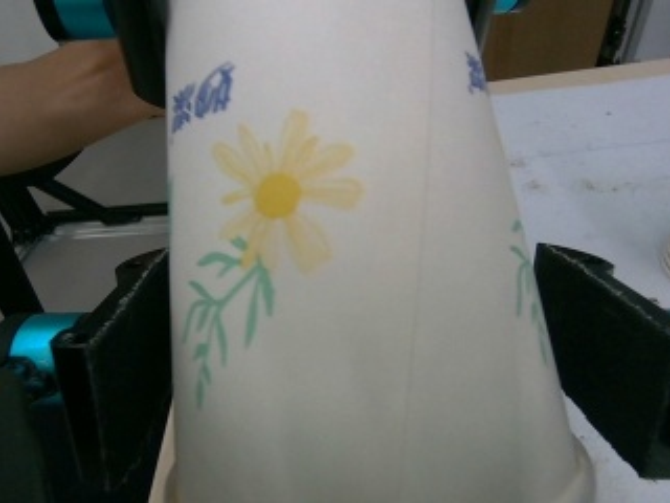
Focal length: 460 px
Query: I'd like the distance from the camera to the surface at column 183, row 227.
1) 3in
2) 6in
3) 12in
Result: 1
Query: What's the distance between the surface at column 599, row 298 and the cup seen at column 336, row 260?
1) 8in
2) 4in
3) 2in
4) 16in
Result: 3
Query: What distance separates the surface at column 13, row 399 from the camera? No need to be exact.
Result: 2in
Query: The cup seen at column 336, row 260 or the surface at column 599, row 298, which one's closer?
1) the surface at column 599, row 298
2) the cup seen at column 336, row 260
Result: 2
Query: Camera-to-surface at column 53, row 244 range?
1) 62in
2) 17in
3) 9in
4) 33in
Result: 1
